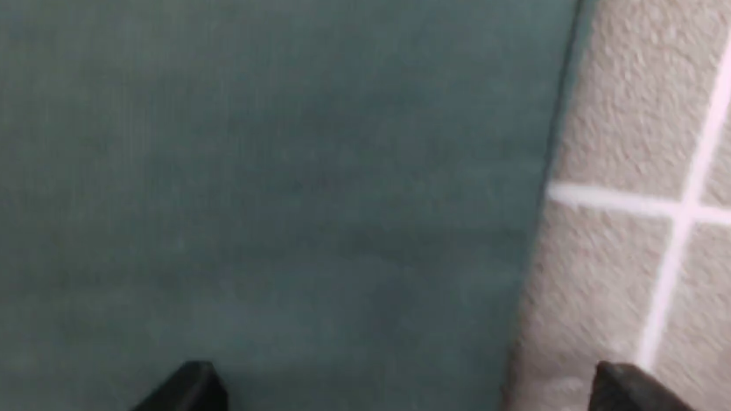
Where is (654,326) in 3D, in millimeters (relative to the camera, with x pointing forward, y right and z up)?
(117, 43, -18)

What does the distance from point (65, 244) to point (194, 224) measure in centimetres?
1.9

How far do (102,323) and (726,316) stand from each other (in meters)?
0.09

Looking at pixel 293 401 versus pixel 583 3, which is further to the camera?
pixel 293 401

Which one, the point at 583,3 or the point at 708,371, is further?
the point at 708,371

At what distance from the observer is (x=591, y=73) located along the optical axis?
103mm

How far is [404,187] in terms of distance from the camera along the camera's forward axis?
0.11m

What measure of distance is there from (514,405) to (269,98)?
0.06 m

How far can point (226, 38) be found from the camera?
0.10 m

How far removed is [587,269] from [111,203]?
0.07 metres

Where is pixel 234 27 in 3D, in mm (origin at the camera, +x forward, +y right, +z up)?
(101, -17, 23)

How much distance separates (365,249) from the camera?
0.366ft

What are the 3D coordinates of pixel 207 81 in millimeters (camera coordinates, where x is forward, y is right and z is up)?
(104, -20, 16)

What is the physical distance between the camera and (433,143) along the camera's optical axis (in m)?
0.10

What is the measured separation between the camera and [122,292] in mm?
116

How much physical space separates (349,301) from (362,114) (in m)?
0.03

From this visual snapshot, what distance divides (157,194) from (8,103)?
0.02 metres

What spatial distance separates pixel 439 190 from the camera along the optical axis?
10.8cm

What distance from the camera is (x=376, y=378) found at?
120 millimetres

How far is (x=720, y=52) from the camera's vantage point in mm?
102
